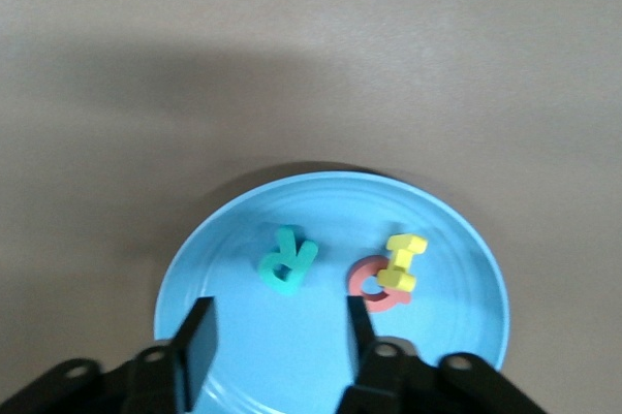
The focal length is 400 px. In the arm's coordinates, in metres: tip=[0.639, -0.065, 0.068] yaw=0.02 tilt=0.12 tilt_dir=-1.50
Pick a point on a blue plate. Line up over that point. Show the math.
Blue plate: pixel (282, 361)
Going straight down, the gripper lands at: (285, 252)
Offset right in the image ≈ -0.005 m
Offset up in the image ≈ -0.077 m
Image right, in the arm's axes = (cos(yaw), sin(yaw)) = (cos(0.02), sin(0.02)) = (1.000, 0.020)
Image up, in the arm's axes = (-sin(yaw), cos(yaw)) = (-0.020, 1.000)
Move = offset right × image right + offset up × image up = -0.005 × (1.000, 0.020) + (-0.077) × (-0.020, 1.000) = (-0.003, -0.077) m
Target = tip + move = (0.639, -0.065) + (-0.003, -0.077) = (0.636, -0.142) m
Distance to move = √((-0.003)² + (-0.077)²) = 0.077 m
Lined up before moving (within 0.02 m)? 0.077 ≥ 0.02, so no
